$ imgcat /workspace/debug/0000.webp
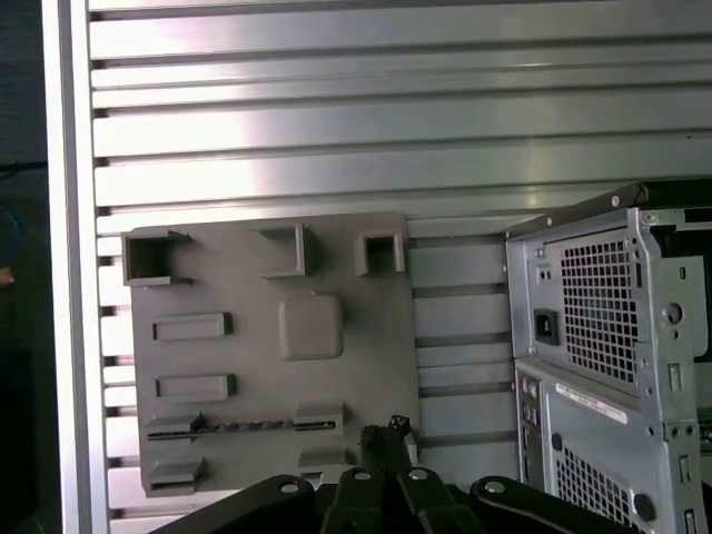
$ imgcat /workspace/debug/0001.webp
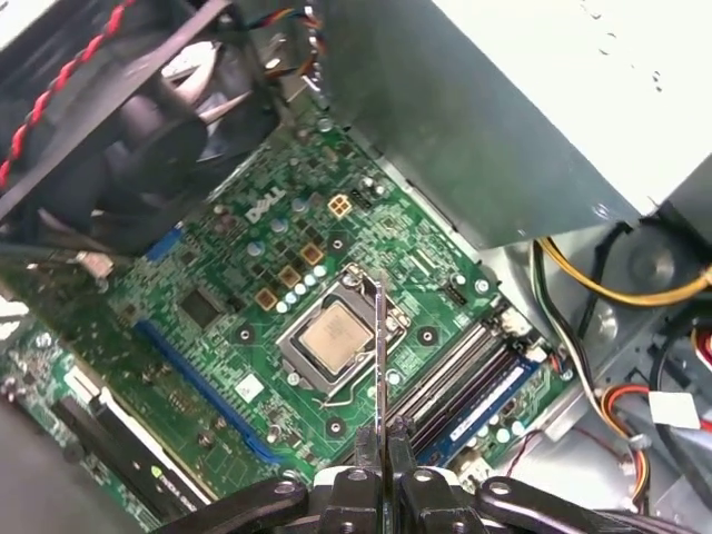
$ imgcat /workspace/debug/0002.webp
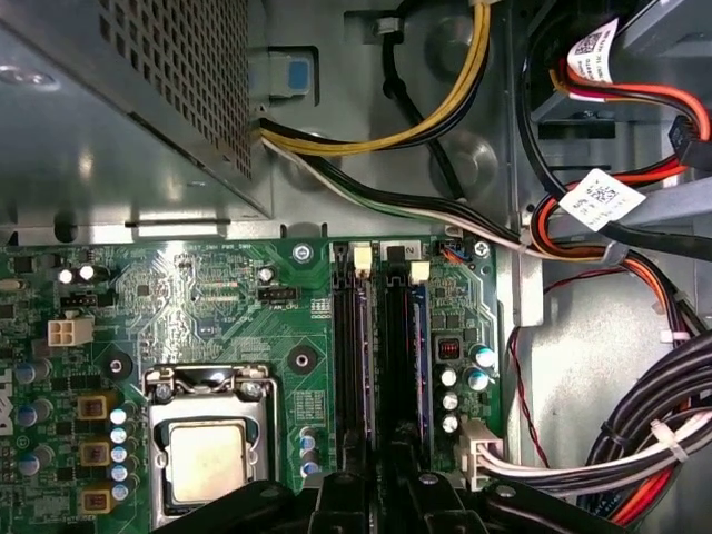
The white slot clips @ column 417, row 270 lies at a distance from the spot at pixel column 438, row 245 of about twenty-one millimetres.
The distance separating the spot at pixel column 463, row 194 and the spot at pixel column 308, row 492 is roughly one hundred thirty-seven millimetres.
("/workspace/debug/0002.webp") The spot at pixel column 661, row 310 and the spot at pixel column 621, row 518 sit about sixty-nine millimetres from each other.
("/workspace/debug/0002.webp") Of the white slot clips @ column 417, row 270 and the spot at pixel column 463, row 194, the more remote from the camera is the spot at pixel column 463, row 194.
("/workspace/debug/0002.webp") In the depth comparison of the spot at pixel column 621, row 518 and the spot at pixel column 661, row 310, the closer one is the spot at pixel column 621, row 518.
